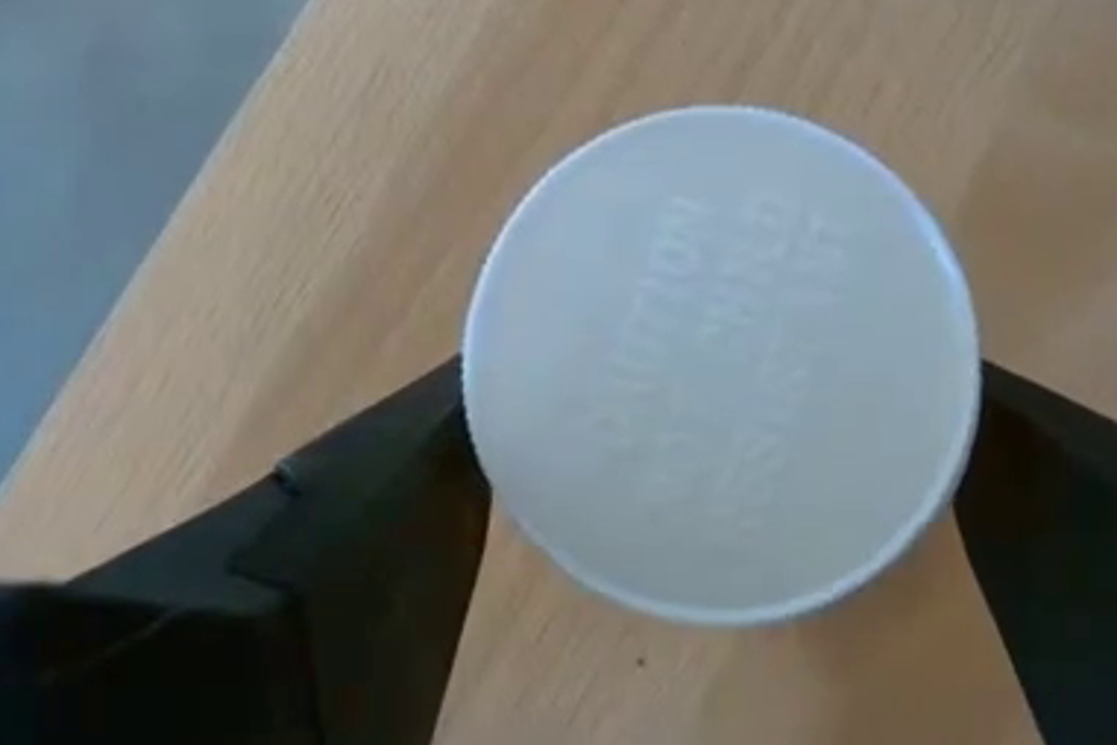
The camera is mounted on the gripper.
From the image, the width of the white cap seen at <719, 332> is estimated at 4.3 cm.
